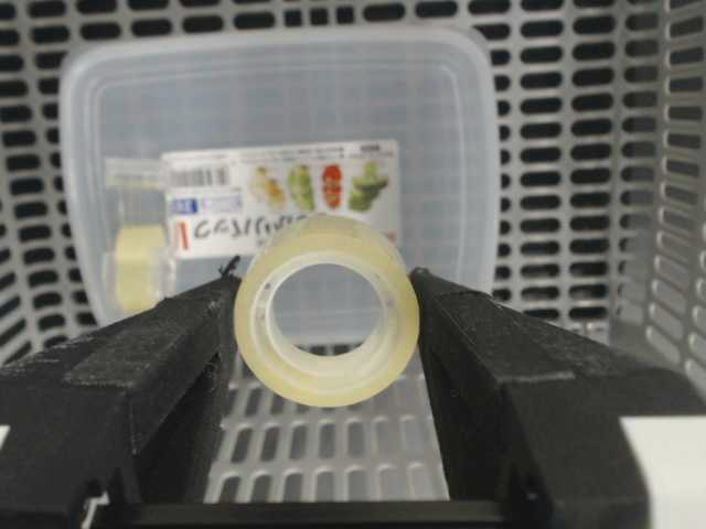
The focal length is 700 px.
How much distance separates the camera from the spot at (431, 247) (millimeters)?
It's about 346 mm away.

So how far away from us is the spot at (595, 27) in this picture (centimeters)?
Estimated at 36.3 cm.

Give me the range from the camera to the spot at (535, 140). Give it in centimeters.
Roughly 37.4 cm.

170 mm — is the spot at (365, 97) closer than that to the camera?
No.

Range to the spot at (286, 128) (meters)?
Roughly 0.335 m from the viewpoint.

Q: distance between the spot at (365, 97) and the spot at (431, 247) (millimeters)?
Approximately 79 mm.

